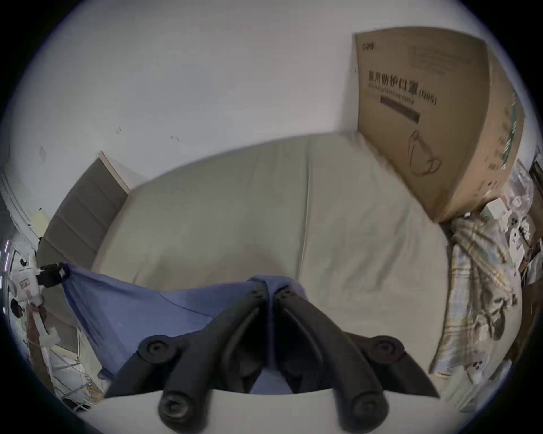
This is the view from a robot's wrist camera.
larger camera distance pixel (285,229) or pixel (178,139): pixel (178,139)
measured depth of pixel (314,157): 55.4 centimeters
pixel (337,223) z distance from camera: 36.6 centimeters
